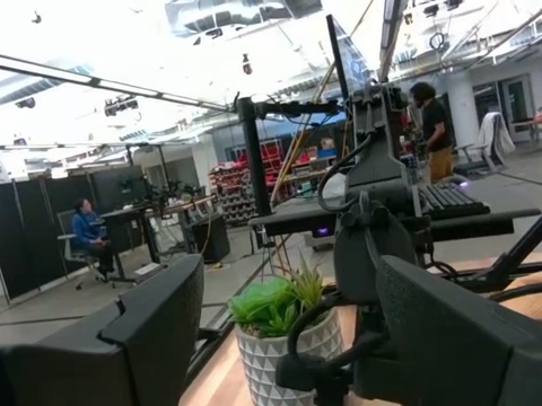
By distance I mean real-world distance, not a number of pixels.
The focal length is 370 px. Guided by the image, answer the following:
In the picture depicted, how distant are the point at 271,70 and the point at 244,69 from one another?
38.7 centimetres

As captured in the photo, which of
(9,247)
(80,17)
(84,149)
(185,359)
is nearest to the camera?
(185,359)

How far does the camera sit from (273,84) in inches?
208.70

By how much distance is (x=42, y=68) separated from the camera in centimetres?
402.5

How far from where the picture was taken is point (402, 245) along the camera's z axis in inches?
10.59

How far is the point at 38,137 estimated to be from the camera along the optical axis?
17.320ft

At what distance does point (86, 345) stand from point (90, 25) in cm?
464.6

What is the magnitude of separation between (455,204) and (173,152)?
5053 millimetres

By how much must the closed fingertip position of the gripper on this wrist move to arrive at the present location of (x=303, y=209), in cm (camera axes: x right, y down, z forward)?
(10.2, 0.2, 115.0)

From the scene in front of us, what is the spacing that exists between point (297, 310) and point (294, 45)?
5118mm

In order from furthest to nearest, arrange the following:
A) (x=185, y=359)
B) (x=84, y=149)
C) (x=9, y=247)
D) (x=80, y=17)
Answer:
1. (x=84, y=149)
2. (x=9, y=247)
3. (x=80, y=17)
4. (x=185, y=359)

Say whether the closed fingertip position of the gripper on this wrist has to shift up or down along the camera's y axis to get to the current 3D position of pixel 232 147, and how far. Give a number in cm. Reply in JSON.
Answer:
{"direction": "up", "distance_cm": 87.4}

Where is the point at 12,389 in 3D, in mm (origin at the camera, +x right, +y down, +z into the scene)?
(-26, 19, 35)

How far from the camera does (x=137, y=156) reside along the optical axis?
563.5cm

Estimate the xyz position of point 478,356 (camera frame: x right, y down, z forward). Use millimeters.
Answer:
(37, 27, 65)

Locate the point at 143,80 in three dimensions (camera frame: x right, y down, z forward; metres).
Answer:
(-1.816, -1.746, 5.151)

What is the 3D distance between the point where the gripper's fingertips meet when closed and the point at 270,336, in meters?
0.371

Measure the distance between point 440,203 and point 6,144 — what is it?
5.771 m

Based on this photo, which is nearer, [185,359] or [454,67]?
[185,359]

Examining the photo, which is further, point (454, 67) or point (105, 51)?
point (454, 67)

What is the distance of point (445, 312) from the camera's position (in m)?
0.074

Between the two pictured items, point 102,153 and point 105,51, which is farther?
point 102,153

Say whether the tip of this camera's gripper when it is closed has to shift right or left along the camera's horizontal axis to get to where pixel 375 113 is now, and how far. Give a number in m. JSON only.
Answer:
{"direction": "right", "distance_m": 0.110}

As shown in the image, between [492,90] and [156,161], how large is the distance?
16.519 ft

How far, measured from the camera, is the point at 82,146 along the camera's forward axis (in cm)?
561.4

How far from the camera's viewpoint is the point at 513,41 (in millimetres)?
5155

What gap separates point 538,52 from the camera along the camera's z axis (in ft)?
16.763
